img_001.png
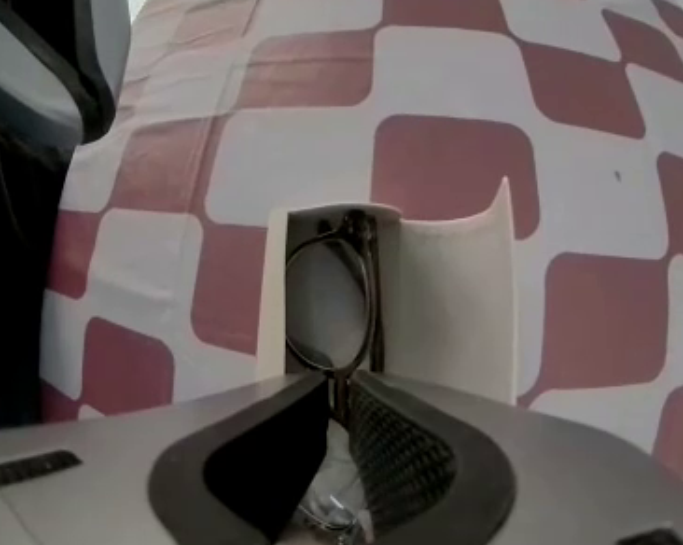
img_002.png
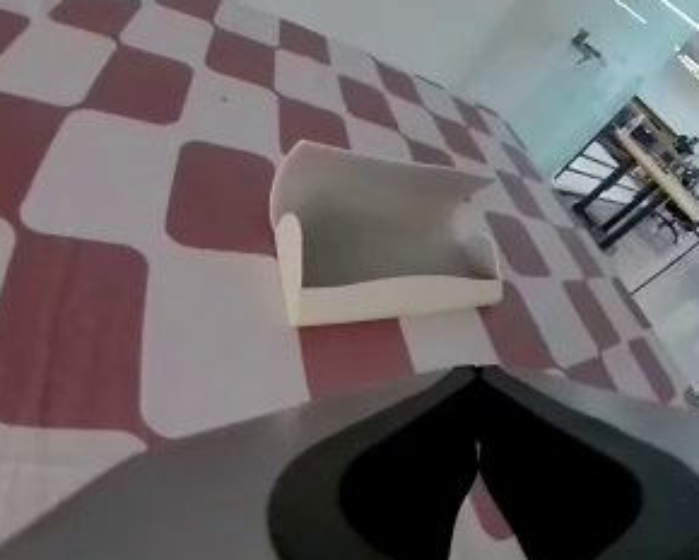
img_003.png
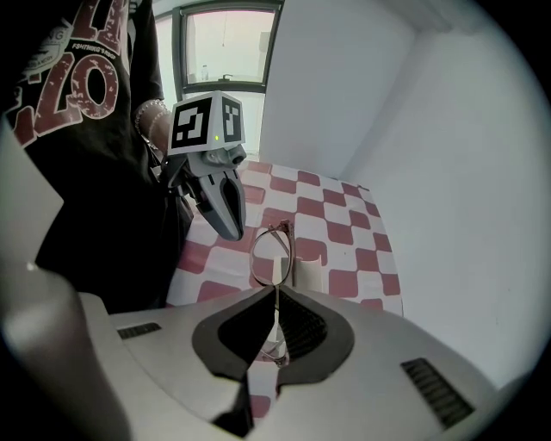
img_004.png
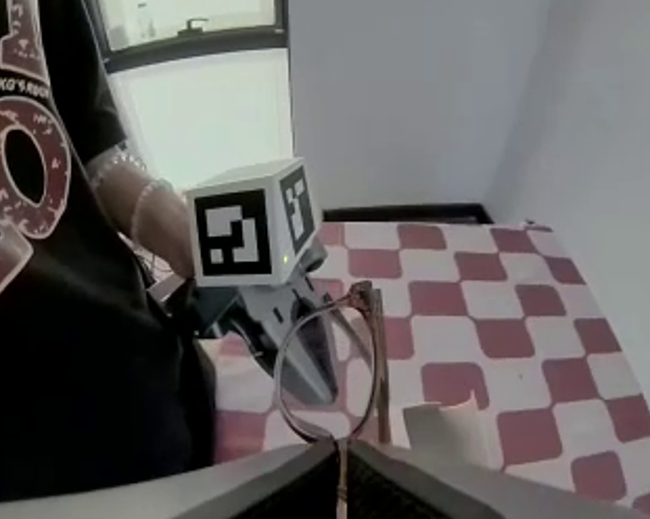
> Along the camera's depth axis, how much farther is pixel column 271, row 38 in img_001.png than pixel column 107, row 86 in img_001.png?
Something like 89 mm.
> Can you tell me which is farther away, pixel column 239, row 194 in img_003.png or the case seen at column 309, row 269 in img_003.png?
The case seen at column 309, row 269 in img_003.png, I'd say.
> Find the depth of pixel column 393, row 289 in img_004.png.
Roughly 459 mm.
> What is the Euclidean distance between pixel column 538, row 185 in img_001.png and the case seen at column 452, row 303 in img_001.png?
Around 75 mm, point to point.
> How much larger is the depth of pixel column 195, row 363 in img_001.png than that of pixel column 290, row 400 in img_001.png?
Approximately 51 mm.
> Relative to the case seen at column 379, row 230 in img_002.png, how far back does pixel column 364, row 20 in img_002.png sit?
Close to 651 mm.
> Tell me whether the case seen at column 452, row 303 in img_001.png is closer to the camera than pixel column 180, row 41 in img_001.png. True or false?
true
